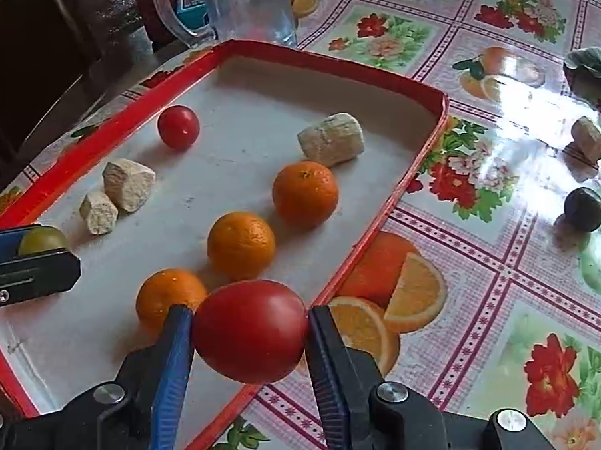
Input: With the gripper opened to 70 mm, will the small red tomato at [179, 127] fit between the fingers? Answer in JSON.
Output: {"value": true}
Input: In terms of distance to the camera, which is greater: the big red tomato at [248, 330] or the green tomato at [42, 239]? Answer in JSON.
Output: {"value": "green tomato"}
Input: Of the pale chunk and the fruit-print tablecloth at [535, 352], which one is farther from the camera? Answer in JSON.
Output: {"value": "pale chunk"}
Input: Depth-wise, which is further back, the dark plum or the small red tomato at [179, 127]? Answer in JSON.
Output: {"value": "small red tomato"}
